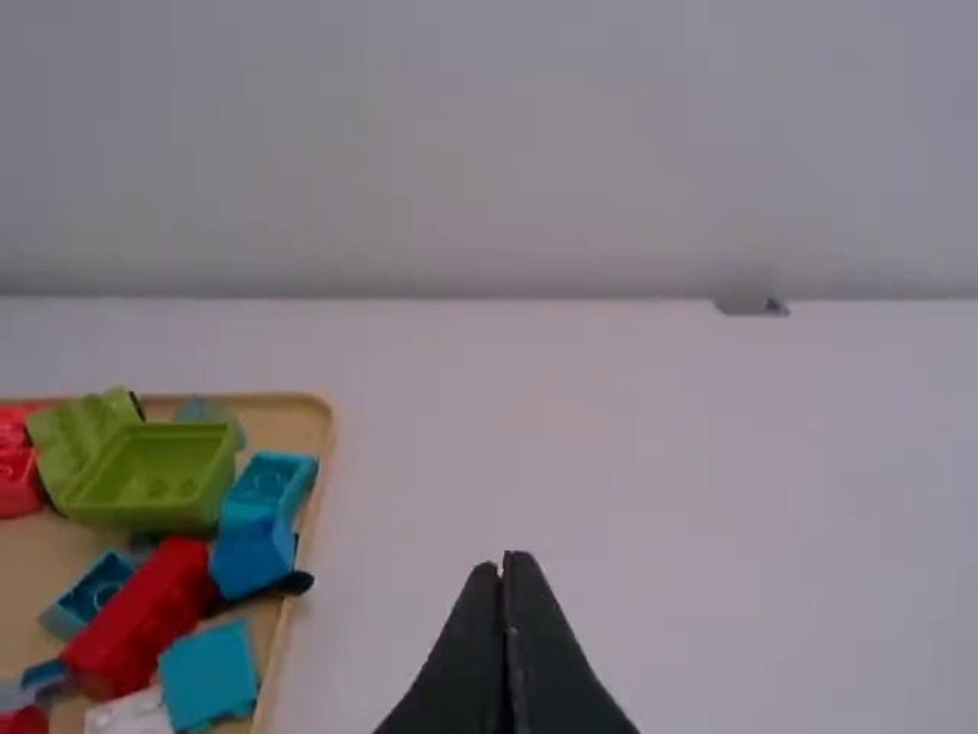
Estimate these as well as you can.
Prompt: Which object lies further away from the lens, the blue block near (252,526) or the teal block near (208,676)?
[1] the blue block [2] the teal block
Response: [1] the blue block

Prompt: the blue block near (252,526) how wide
[1] 132 mm [2] 73 mm [3] 40 mm
Response: [3] 40 mm

